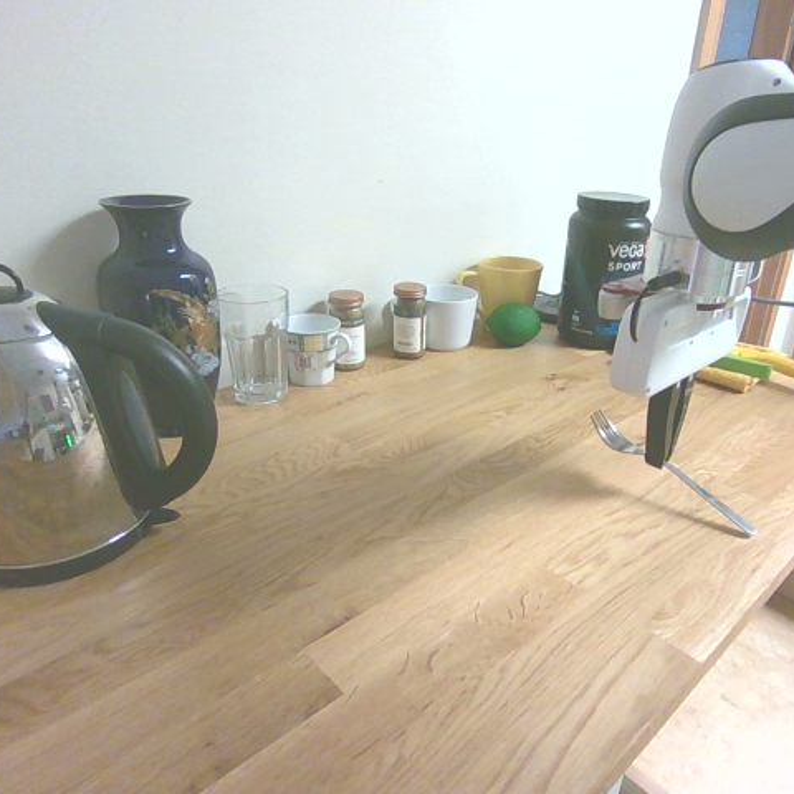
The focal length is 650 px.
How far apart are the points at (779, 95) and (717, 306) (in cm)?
19.9
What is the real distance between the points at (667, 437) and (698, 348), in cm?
9.1
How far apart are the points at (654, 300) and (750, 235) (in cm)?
11.8
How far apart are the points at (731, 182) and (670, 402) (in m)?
0.244
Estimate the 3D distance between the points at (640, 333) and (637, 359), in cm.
2.2
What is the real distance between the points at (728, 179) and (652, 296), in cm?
12.9
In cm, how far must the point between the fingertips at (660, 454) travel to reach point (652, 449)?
1.2
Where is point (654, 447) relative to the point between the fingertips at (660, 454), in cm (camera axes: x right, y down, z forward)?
-0.9, -0.7, -0.7
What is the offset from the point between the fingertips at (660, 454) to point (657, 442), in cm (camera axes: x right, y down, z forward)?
-0.7, -1.2, -1.3
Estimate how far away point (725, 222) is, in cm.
41.2
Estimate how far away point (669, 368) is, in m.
0.548
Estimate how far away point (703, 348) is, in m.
0.593
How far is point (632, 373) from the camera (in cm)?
52.7
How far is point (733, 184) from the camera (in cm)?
39.9
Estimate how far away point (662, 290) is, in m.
0.528
